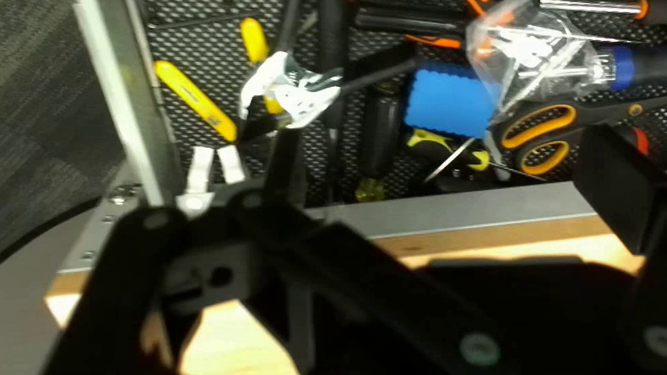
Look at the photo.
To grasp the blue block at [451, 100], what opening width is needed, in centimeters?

7.2

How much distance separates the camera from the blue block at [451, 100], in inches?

15.3

